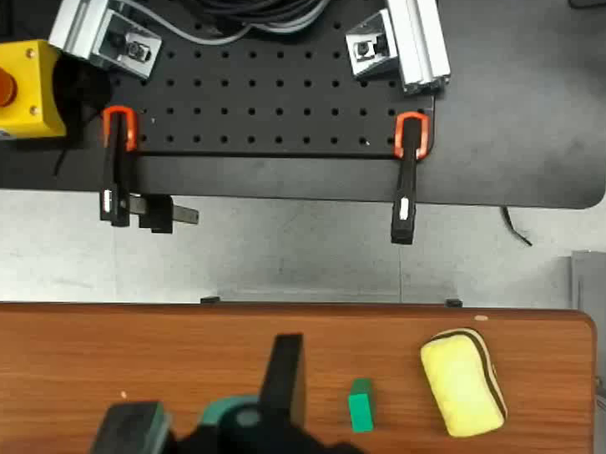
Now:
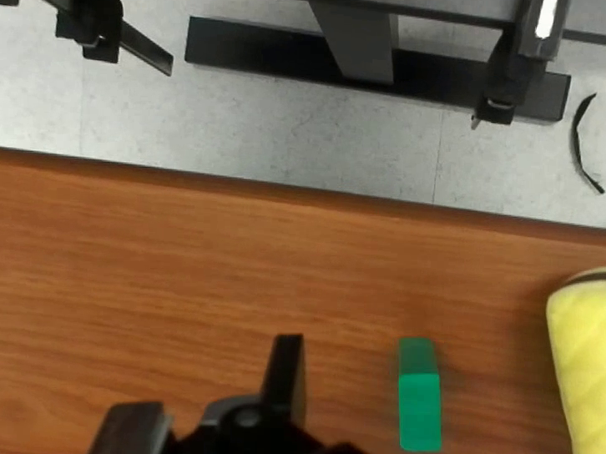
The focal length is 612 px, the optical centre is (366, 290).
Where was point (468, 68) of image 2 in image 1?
hidden
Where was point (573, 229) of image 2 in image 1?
[436, 309]
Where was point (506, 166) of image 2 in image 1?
[453, 234]
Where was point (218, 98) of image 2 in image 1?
[221, 209]
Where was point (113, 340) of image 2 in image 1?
[200, 400]
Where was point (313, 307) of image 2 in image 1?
[305, 368]
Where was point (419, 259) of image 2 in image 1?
[357, 336]
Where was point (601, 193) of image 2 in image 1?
[530, 245]
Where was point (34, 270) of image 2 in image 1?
[153, 367]
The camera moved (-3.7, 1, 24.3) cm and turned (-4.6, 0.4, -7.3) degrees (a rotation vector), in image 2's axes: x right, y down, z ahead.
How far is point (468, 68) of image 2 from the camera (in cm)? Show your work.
Same point in image 1: hidden, so can't triangulate
Depth ≈ 94.7 cm
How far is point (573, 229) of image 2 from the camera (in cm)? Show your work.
Same point in image 1: (436, 309)
Lens distortion: small
Without the rotation = (436, 309) rotated by (4.6, -0.4, 7.3) degrees = (432, 268)
Disparity in x = 432 − 573 = -141 px
Pixels from centre = 432 − 366 = 66 px
Depth = (focal length × move right − pixels from centre × move ahead) / disparity = (612 × (-3.7) − 66 × 24.3) / (-141) = (-2264.4 − 1603.8) / (-141) = -3868.2 / (-141) = 27.4 cm
